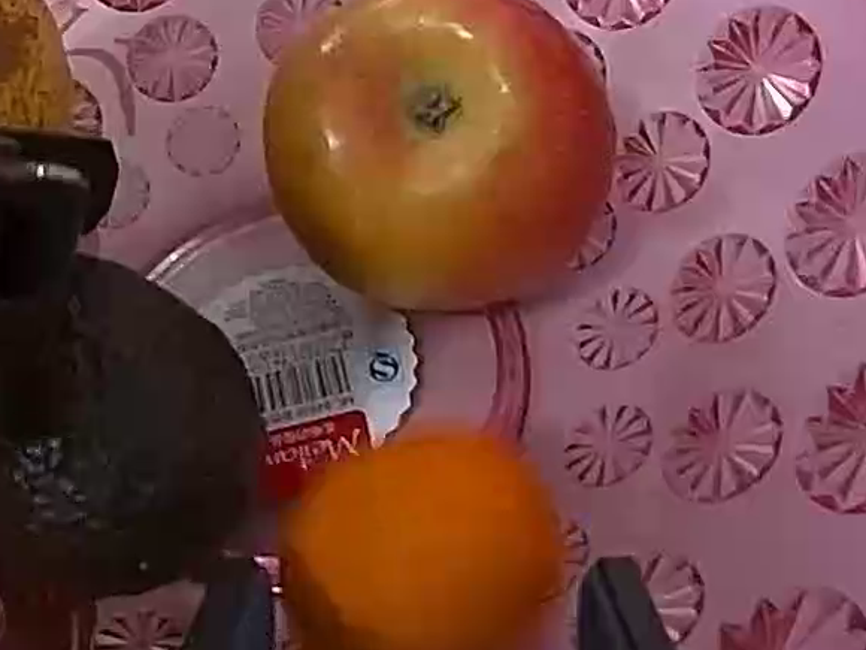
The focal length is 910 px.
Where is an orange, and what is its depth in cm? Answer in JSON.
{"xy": [424, 552], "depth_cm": 10.9}
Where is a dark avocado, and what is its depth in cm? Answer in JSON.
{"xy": [102, 423], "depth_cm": 13.2}
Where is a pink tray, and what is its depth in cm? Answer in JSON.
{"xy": [798, 369], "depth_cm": 15.2}
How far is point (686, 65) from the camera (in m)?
0.19
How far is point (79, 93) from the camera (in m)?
0.21
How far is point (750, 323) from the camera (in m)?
0.16
